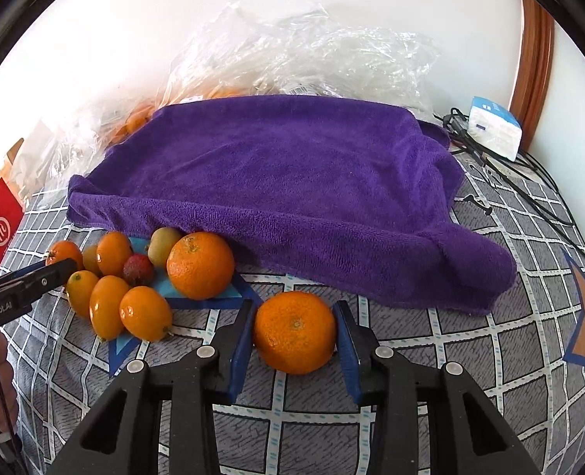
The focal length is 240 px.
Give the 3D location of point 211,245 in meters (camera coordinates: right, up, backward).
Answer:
(-0.044, -0.004, -0.125)

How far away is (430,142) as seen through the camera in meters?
0.165

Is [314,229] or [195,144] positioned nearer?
[314,229]

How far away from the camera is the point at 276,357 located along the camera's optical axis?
8.7cm

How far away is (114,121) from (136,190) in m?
0.200

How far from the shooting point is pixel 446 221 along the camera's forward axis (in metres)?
0.116

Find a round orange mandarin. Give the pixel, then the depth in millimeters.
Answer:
(295, 332), 89 millimeters

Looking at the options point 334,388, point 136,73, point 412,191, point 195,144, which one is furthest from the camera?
point 136,73

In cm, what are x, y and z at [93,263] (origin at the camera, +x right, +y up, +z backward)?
(-15.5, -1.8, -13.7)

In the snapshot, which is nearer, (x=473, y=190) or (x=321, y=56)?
(x=473, y=190)

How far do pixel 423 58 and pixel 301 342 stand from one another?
1.300ft

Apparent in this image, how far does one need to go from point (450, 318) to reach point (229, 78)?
41.2cm

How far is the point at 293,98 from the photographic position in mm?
252

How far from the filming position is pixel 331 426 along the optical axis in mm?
85

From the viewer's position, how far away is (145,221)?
149mm

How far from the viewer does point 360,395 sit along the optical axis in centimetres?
6.0

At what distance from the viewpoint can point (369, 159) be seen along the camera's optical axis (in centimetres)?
20.3

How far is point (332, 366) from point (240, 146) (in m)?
0.221
